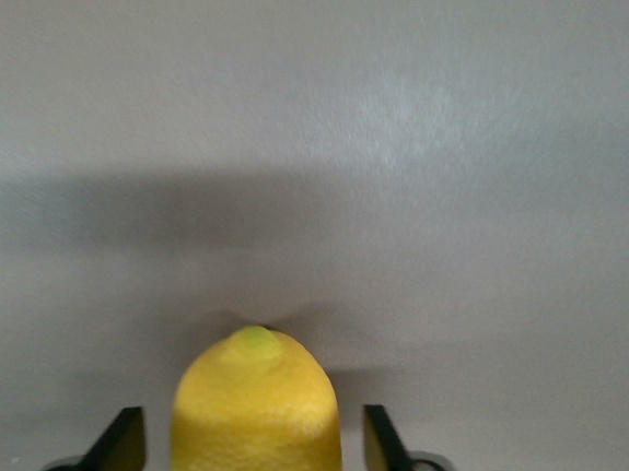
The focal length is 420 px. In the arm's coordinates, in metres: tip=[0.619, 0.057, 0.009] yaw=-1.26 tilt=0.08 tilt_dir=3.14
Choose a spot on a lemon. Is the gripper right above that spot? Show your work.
Lemon: pixel (258, 454)
Going straight down, the gripper lands at: (253, 417)
Error right in the picture ≈ 0.005 m
Error up in the picture ≈ 0.010 m (measured parallel to the ground, though from here the point appears below the landing spot)
Picture right, in the arm's axes = (cos(yaw), sin(yaw)) = (cos(-1.26), sin(-1.26)) = (0.306, -0.952)
Picture up, in the arm's axes = (-sin(yaw), cos(yaw)) = (0.952, 0.306)
Move = error right · picture right + error up · picture up = 0.005 · (0.306, -0.952) + 0.010 · (0.952, 0.306) = (0.011, -0.002) m
Target = tip + move = (0.619, 0.057) + (0.011, -0.002) = (0.630, 0.055) m
Length of the move = √(0.011² + (-0.002)²) = 0.011 m
Lined up (within 0.02 m)? 0.011 < 0.02, so yes
